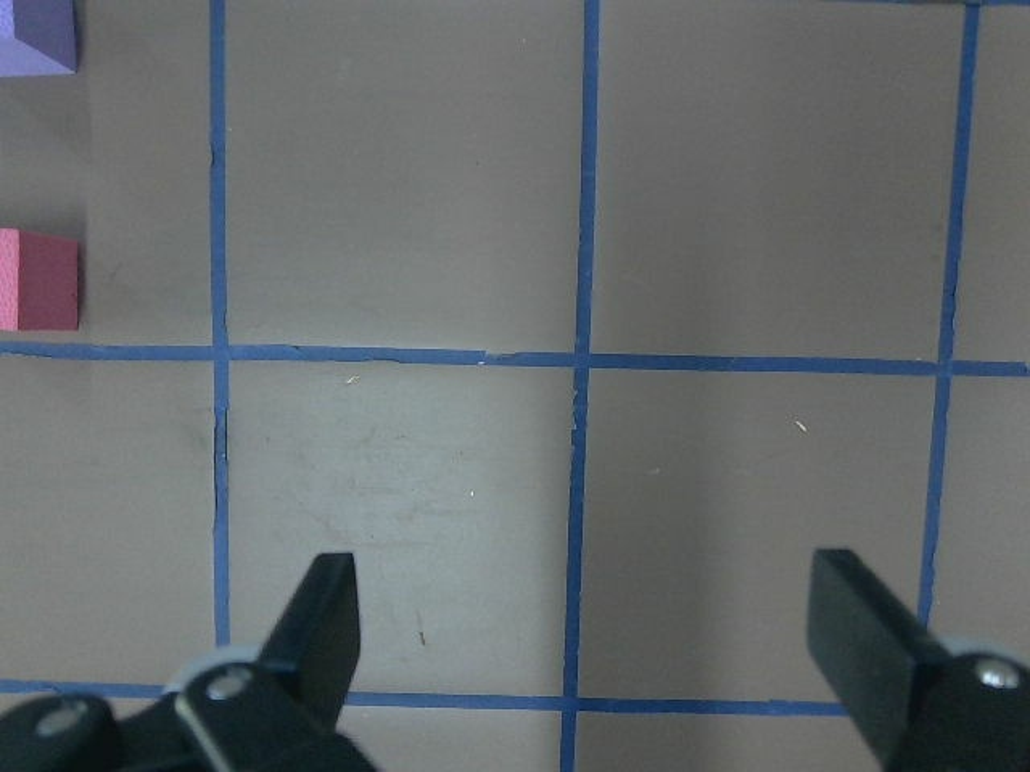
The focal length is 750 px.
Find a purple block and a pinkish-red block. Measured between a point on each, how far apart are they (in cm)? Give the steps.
Purple block: at (36, 36), depth ≈ 44.7 cm
Pinkish-red block: at (41, 282), depth ≈ 46.3 cm
Offset in the image plane ≈ 14.6 cm
Depth offset = 46.3 - 44.7 = 1.6 cm
Distance = √(offset in the image plane² + depth offset²) = √(14.6² + 1.6²) = 14.7 cm
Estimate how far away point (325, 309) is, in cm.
49.6
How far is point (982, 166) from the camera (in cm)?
48.3
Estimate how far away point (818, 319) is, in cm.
49.4
